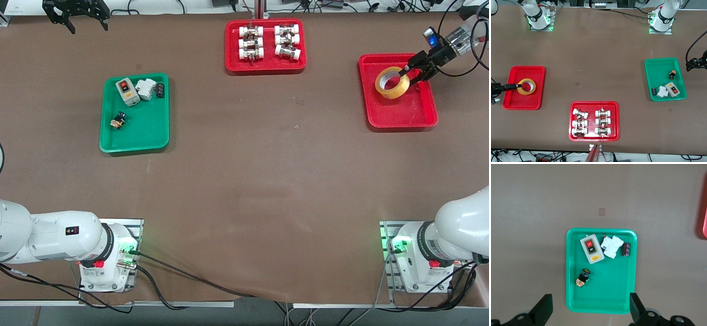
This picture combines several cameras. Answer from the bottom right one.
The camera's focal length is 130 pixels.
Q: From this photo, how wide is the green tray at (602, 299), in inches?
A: It's about 10.4 inches across.
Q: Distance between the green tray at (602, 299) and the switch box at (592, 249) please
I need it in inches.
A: approx 8.7 inches
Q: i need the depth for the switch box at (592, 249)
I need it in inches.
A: 18.2 inches.
